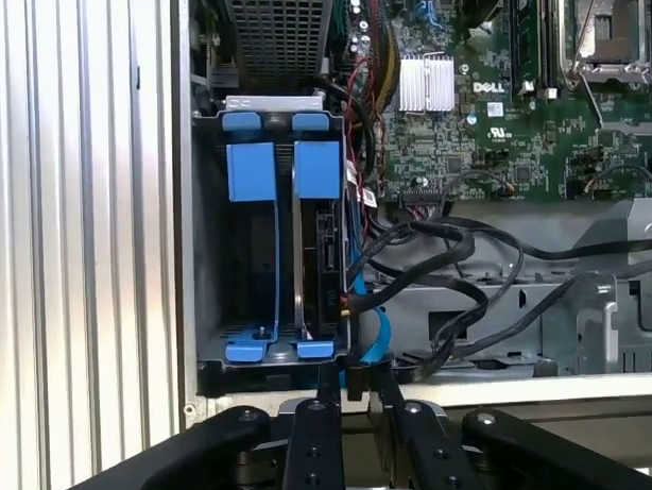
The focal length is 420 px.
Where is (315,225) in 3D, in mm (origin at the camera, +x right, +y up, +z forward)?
(-5, 9, 198)

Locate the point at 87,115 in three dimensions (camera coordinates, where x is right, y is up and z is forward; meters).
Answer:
(-0.192, 0.104, 0.335)

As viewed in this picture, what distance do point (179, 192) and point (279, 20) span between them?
11.1cm

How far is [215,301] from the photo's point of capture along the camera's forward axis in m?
0.240

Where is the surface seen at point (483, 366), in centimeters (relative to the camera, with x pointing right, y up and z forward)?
(9.4, -7.2, 24.9)

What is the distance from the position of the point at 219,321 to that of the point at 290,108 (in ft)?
0.429

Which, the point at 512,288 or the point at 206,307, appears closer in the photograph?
the point at 206,307

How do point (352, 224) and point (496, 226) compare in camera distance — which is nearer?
point (352, 224)

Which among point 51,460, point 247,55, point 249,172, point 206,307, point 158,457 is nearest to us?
point 158,457

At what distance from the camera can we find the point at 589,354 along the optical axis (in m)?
0.215

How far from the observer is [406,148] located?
338 millimetres

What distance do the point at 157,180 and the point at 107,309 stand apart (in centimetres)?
11.1

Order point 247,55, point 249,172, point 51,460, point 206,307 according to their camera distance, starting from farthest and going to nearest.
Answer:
point 51,460
point 247,55
point 206,307
point 249,172

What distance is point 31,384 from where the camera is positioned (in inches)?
12.68

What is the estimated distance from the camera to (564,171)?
0.354 metres

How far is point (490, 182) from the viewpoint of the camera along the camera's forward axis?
34.5 cm

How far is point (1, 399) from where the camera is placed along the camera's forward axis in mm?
319

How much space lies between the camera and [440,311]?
25.8 cm

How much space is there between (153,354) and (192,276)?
0.627ft

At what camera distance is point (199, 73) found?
208mm

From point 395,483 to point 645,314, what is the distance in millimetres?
252

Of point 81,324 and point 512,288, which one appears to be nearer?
point 512,288

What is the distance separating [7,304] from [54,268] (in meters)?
0.045
